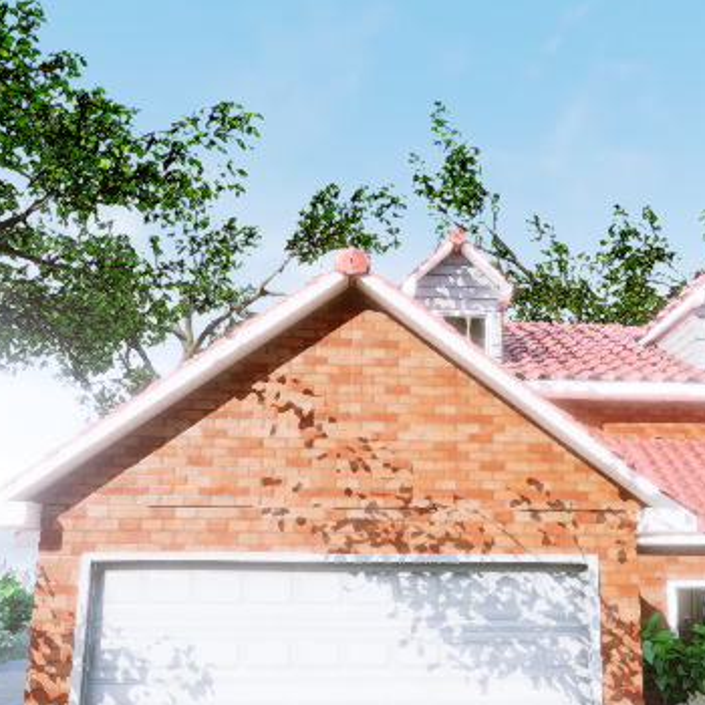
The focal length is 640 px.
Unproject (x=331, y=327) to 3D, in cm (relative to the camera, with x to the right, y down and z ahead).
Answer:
(-20, -22, 709)

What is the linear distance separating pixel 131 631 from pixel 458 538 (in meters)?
3.37

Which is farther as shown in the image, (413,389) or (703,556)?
(703,556)

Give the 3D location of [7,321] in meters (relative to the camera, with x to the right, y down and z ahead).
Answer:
(-8.94, -0.60, 18.50)

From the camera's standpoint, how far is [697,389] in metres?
12.1

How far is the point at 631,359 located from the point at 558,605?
355 inches

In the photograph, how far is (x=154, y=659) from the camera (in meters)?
6.19

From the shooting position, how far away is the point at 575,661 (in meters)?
5.91

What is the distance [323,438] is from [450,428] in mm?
1327

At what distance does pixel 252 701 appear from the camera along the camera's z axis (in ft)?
19.7

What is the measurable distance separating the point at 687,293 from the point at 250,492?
10.7 metres

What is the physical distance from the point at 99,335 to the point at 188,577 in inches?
401

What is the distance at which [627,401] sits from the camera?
12682 millimetres

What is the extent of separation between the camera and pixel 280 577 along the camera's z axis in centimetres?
637

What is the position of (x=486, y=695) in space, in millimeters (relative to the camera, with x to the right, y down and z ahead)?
(1327, 3434, 5863)

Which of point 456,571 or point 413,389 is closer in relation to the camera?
point 456,571

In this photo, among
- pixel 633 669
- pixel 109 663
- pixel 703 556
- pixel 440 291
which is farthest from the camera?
pixel 440 291

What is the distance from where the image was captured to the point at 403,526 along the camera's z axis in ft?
20.9

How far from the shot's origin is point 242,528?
254 inches

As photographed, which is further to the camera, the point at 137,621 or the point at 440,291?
the point at 440,291

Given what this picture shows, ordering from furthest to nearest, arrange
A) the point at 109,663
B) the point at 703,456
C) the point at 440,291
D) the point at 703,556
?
the point at 440,291 → the point at 703,456 → the point at 703,556 → the point at 109,663

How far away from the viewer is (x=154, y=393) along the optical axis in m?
6.64

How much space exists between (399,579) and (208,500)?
2097 millimetres
